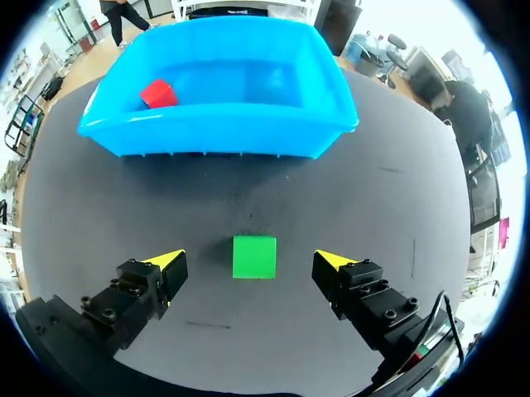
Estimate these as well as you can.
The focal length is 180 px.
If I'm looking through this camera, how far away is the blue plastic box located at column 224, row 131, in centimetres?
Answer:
Around 11.9 cm
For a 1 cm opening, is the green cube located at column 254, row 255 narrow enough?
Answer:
No
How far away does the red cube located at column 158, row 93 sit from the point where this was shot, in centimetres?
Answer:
Around 13.8 cm
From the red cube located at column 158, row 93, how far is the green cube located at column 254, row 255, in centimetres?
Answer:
Around 17.7 cm
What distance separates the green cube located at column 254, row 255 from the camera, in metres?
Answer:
Around 0.115 m
